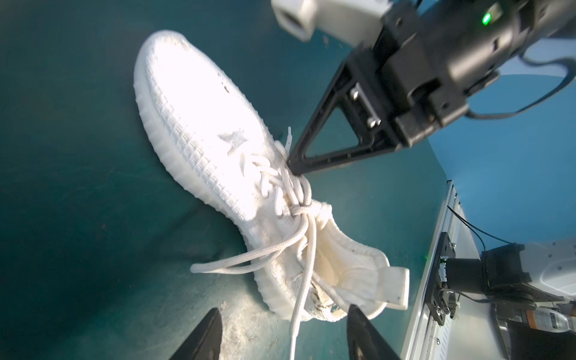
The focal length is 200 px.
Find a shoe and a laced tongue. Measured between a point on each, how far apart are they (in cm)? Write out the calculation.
Shoe: pixel (235, 141), depth ≈ 15.0 cm
Laced tongue: pixel (285, 181), depth ≈ 15.8 cm
Difference in the image plane ≈ 4.7 cm
Depth difference = 15.8 - 15.0 = 0.8 cm
Straight-line distance = √(difference in the image plane² + depth difference²) = √(4.7² + 0.8²) = 4.8 cm
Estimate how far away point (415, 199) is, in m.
0.431
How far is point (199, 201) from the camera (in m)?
0.163
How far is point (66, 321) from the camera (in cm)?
11.0
